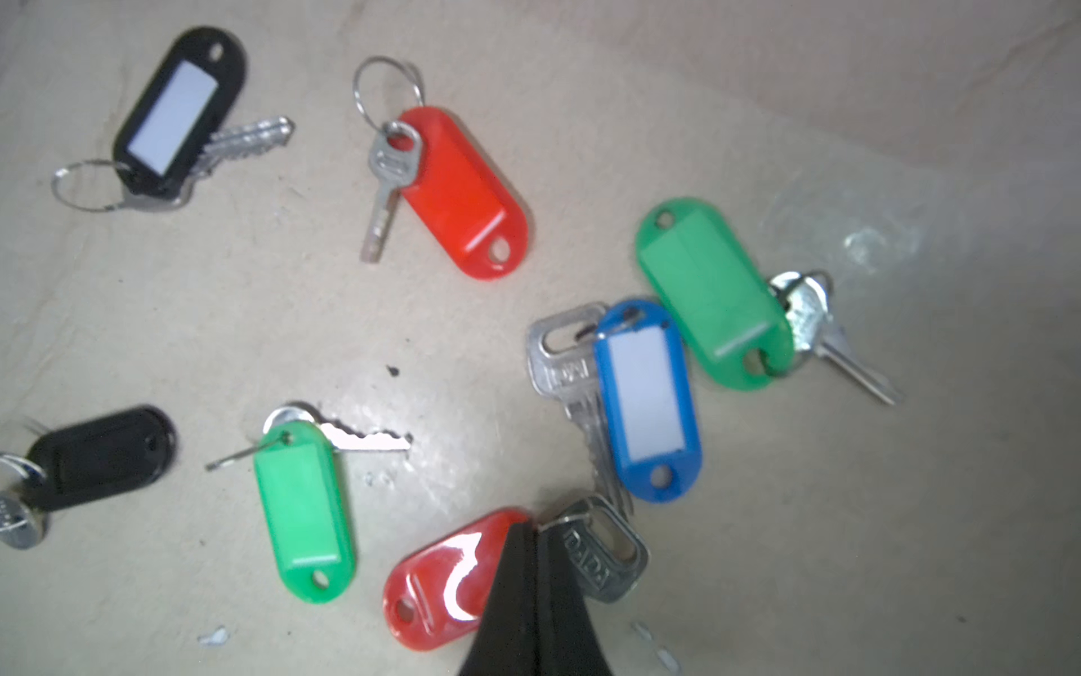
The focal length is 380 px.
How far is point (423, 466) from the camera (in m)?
0.106
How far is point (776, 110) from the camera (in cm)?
9.6
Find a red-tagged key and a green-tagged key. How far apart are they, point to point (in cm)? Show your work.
Red-tagged key: pixel (459, 198), depth ≈ 10.0 cm
Green-tagged key: pixel (696, 263), depth ≈ 9.4 cm
Gap in the image plane ≈ 6.2 cm
Depth gap = 10.0 − 9.4 = 0.6 cm
Straight-line distance = √(gap in the image plane² + depth gap²) = √(6.2² + 0.6²) = 6.2 cm
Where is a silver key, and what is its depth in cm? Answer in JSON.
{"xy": [396, 165], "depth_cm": 10.1}
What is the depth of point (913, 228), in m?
0.094
